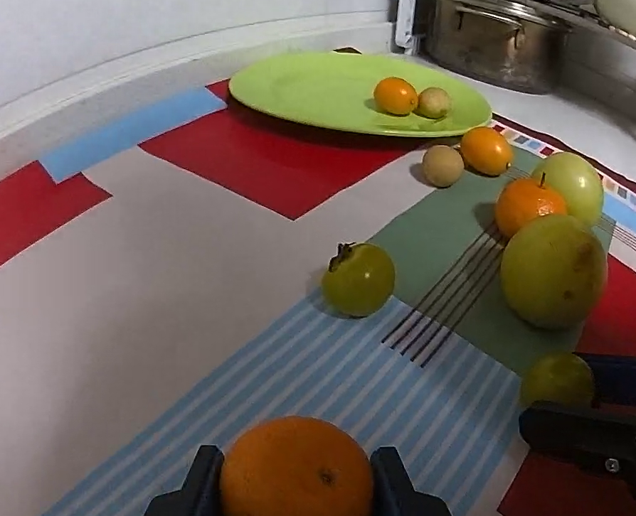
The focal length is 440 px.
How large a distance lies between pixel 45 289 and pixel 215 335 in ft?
0.312

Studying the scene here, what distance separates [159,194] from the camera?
0.245 meters

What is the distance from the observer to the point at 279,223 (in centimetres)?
22.4

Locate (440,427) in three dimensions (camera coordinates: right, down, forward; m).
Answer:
(0.043, 0.057, 0.138)

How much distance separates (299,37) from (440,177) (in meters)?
0.274

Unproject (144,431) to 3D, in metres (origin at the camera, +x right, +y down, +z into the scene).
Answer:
(-0.059, 0.057, 0.131)

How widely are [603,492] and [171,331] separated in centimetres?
17.9

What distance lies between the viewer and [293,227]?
0.222 metres

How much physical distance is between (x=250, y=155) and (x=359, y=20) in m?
0.354

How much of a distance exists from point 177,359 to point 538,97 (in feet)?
1.794

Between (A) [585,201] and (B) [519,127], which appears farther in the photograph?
(B) [519,127]

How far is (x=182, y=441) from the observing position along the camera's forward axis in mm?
129

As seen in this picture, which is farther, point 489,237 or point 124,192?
point 124,192

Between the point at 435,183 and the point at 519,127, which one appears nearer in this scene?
the point at 435,183

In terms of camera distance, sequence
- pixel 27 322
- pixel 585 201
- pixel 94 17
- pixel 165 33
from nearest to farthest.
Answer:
pixel 27 322
pixel 585 201
pixel 94 17
pixel 165 33

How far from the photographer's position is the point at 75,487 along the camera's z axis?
0.367 ft

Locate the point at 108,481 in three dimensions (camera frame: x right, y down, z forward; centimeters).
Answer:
(-6.8, 6.9, 11.5)

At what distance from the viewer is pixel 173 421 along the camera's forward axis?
0.135 meters

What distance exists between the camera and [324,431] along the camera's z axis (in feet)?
0.334

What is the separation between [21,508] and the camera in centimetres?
10.2

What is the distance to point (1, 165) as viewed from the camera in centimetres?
24.7

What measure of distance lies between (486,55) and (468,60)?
0.082ft

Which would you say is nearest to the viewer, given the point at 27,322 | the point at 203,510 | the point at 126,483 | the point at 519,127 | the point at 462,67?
the point at 203,510
